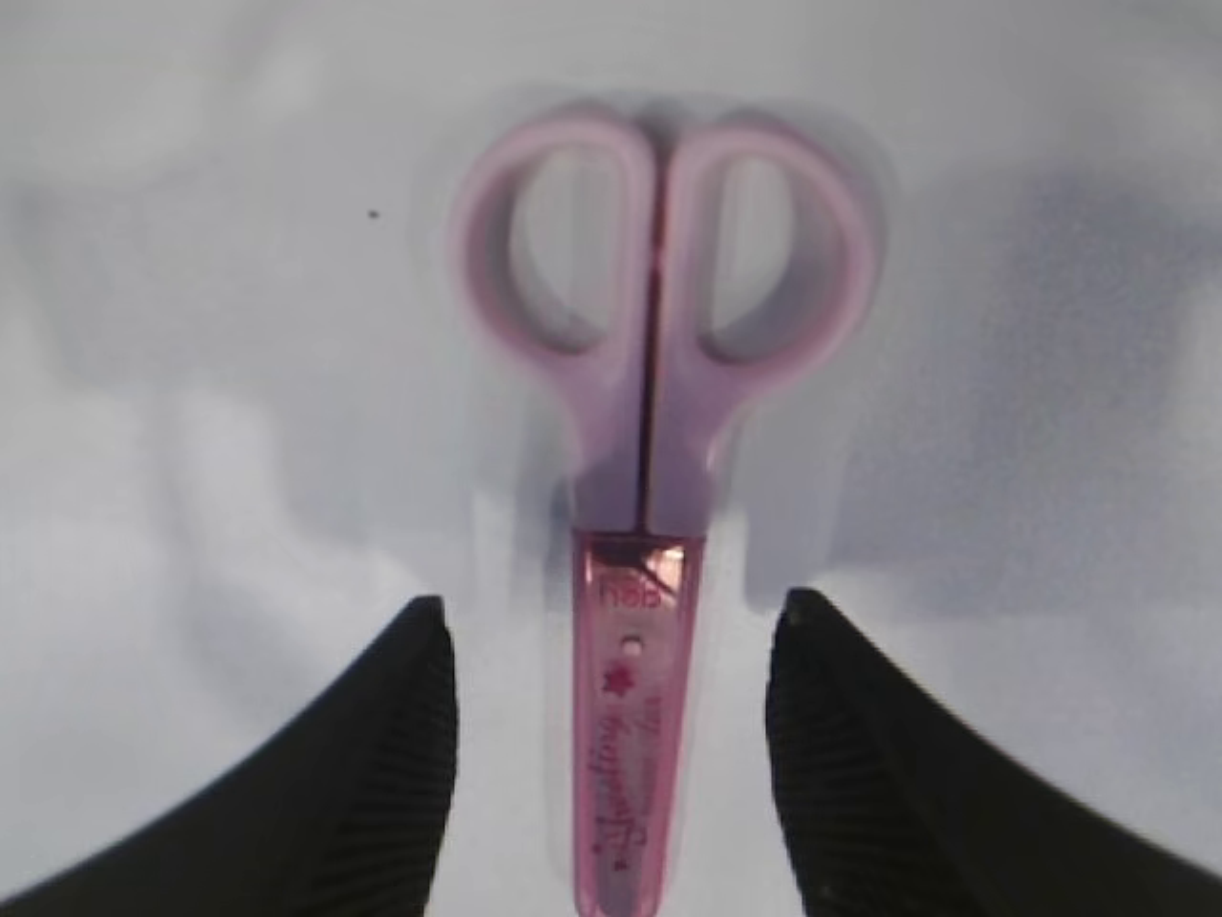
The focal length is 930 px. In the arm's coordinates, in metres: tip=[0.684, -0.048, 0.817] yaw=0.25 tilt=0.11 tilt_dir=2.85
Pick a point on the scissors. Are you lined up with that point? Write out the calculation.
Scissors: at (648, 574)
Going straight down, the gripper lands at: (611, 576)
Gap right in the picture ≈ 0.005 m
Gap up in the picture ≈ 0.001 m
Picture right, in the arm's axes = (cos(yaw), sin(yaw)) = (cos(0.25), sin(0.25)) = (0.969, 0.247)
Picture up, in the arm's axes = (-sin(yaw), cos(yaw)) = (-0.247, 0.969)
Move = gap right × picture right + gap up × picture up = 0.005 × (0.969, 0.247) + 0.001 × (-0.247, 0.969) = (0.005, 0.002) m
Goal = tip + move = (0.684, -0.048) + (0.005, 0.002) = (0.689, -0.046) m
Length of the move = √(0.005² + 0.002²) = 0.005 m
Lined up (within 0.02 m)? 0.005 < 0.02, so yes
